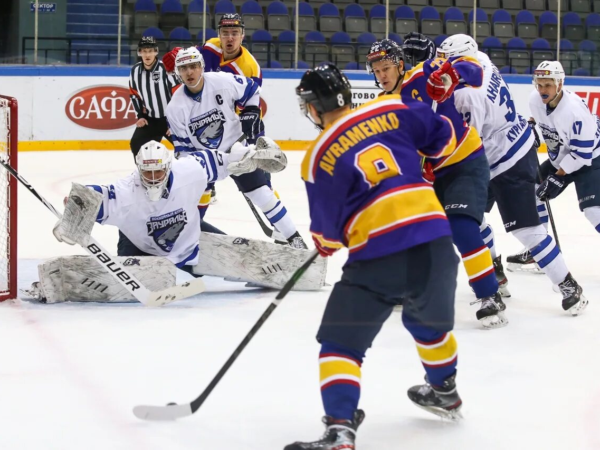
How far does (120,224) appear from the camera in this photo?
733cm

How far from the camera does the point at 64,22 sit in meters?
16.6

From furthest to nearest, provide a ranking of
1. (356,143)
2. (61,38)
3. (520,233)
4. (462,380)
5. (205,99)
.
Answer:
(61,38)
(205,99)
(520,233)
(462,380)
(356,143)

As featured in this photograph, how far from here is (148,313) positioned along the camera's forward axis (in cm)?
712

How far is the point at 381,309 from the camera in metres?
4.32

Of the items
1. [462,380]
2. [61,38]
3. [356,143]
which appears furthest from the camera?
[61,38]

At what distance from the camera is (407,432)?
15.9 ft

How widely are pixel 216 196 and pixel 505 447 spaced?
27.5 ft

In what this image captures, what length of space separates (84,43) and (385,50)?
420 inches

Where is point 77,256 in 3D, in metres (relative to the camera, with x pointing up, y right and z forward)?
(-0.13, -0.95, 7.35)

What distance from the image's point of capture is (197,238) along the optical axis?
7.53 meters

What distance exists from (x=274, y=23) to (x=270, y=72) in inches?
50.5

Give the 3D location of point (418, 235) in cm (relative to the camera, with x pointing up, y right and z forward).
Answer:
(-2, 29, 416)

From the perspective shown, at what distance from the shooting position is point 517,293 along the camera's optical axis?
26.7 ft

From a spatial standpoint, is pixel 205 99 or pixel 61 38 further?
pixel 61 38

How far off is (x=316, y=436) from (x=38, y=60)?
12.0 meters

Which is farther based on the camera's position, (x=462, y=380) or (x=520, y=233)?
(x=520, y=233)

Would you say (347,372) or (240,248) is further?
(240,248)

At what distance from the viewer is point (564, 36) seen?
19.0 meters

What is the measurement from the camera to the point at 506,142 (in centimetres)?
713

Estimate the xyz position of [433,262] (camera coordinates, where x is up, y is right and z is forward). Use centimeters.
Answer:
(-9, 33, 424)

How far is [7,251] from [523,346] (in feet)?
7.53

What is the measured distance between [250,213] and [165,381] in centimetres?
632
